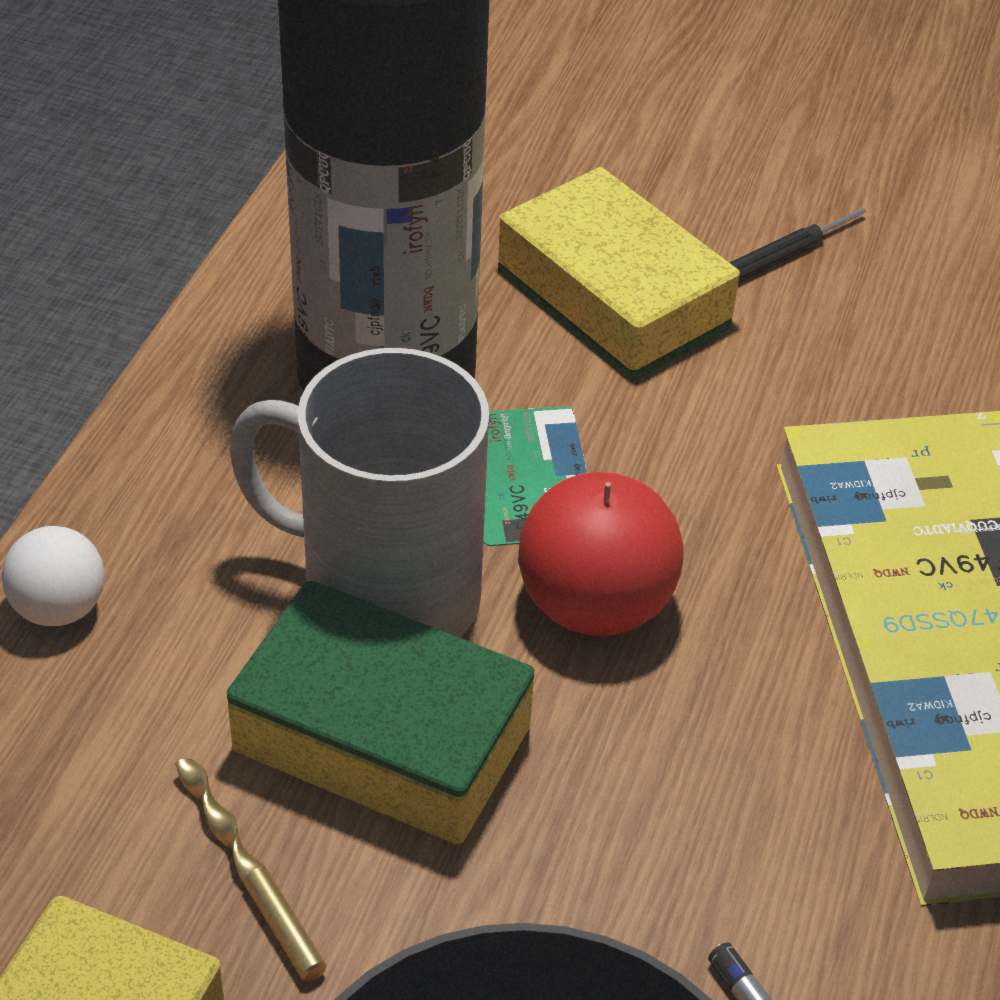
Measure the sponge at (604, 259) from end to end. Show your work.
Real span ≈ 11.4 cm
Endpoints: (532, 200), (704, 342)
Apparent span = √((704 − 532)² + (342 − 200)²) = 223 px
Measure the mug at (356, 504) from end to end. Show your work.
Real span ≈ 10.1 cm
Endpoints: (352, 595), (363, 351)
Apparent span = √((363 − 352)² + (595 − 351)²) = 244 px
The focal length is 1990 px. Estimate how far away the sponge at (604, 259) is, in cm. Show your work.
Distance from the camera = focal length × real span / apparent span = 1990 × 11.4 / 223 = 101.7 cm
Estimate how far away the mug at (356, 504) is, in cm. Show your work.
Distance from the camera = focal length × real span / apparent span = 1990 × 10.1 / 244 = 82.4 cm
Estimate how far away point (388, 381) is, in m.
0.833
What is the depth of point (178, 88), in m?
2.323
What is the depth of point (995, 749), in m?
0.799
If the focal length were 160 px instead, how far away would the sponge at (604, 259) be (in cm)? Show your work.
Distance from the camera = focal length × real span / apparent span = 160 × 11.4 / 223 = 8.2 cm
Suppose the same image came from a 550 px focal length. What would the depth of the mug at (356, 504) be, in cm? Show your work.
Distance from the camera = focal length × real span / apparent span = 550 × 10.1 / 244 = 22.8 cm
